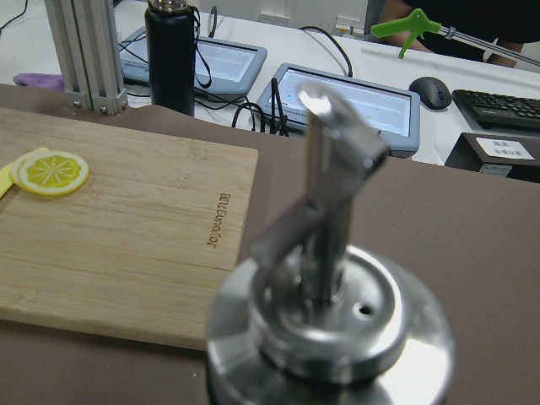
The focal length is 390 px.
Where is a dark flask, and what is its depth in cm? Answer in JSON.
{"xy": [170, 20], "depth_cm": 54.8}
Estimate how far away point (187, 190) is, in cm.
38.8
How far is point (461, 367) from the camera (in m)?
0.307
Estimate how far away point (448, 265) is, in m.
0.383
